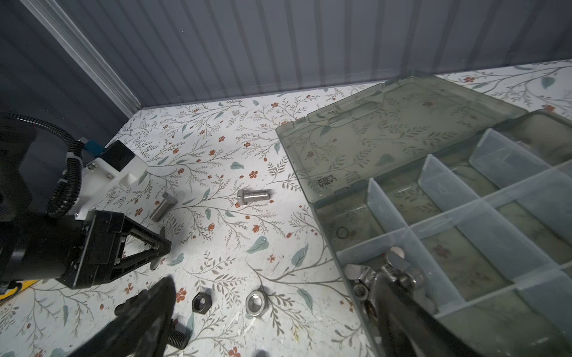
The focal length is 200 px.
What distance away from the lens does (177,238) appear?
32.9cm

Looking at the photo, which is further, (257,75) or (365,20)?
(257,75)

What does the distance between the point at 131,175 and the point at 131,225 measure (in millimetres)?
58

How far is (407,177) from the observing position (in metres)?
0.261

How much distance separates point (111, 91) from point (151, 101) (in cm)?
11.4

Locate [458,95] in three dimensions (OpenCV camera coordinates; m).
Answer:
(0.302, -0.121, 0.330)

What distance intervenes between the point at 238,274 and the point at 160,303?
0.206 m

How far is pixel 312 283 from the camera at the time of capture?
23.9 cm

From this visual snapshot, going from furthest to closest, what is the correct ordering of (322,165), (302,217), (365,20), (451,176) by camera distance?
(365,20), (322,165), (302,217), (451,176)

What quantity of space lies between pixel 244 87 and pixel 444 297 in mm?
563

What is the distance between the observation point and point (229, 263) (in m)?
0.280

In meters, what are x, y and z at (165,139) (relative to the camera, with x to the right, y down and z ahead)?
(-0.284, -0.083, 0.518)

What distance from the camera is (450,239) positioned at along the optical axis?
0.743 feet

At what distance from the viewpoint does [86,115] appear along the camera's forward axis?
604mm

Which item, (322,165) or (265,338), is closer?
(265,338)

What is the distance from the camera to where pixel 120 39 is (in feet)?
1.792

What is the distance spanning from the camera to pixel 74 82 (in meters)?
0.578

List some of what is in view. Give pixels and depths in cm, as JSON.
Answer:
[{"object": "containers", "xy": [445, 182], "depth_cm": 22.2}, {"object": "silver nut", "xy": [257, 304], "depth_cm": 23.6}]
